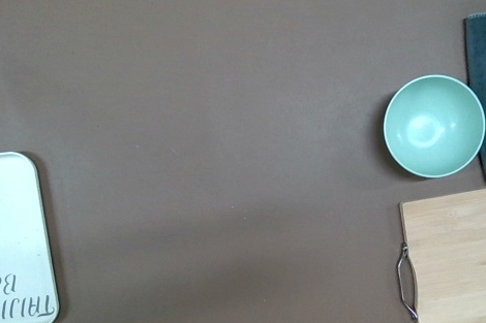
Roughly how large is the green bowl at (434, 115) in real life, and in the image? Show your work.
Real span: about 13.5 cm
Edges: (434, 75), (434, 176)
Span in the image = 176 - 75 = 101 px
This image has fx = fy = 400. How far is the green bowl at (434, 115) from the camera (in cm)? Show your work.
Distance = focal length * real span / span in the image = 400 * 13.5 / 101 = 53.5 cm
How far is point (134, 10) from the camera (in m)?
0.564
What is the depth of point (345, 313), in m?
0.594
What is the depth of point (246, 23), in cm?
56.5
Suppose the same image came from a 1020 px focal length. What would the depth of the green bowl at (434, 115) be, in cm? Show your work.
Distance = focal length * real span / span in the image = 1020 * 13.5 / 101 = 136.3 cm
